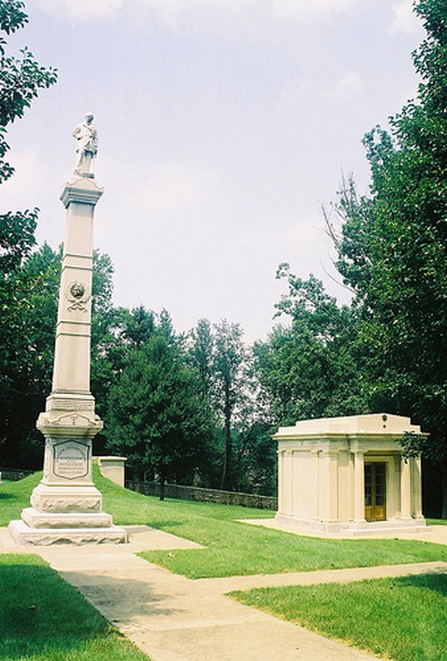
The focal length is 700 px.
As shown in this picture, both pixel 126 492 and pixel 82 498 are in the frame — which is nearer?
pixel 82 498

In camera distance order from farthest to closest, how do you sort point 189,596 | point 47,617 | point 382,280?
point 382,280 > point 189,596 > point 47,617

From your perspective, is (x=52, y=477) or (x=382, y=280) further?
(x=52, y=477)

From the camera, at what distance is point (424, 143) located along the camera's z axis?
10555 millimetres

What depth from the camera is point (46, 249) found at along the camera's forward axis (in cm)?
4862

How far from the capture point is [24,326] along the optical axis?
27.2 ft

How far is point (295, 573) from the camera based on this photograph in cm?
1116

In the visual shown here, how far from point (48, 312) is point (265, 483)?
88.6ft

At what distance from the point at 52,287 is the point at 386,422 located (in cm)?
2846

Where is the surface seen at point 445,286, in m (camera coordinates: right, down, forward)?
(2.88, -0.57, 9.01)

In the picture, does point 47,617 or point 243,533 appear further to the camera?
point 243,533

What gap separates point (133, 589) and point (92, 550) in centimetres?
386

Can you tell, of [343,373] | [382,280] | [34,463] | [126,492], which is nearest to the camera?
[382,280]

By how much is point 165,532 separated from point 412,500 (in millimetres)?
12185

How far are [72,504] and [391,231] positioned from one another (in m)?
8.36

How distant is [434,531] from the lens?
2438 cm

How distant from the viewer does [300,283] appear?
37469 mm

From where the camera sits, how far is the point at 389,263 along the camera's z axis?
36.5 feet

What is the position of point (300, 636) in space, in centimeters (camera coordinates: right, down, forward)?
(79, 315, 716)

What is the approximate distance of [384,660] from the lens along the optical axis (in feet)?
20.9

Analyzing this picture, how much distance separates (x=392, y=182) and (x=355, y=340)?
826 inches

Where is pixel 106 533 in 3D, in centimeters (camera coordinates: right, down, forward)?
(-231, 400, 1373)

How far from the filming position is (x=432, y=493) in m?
36.4
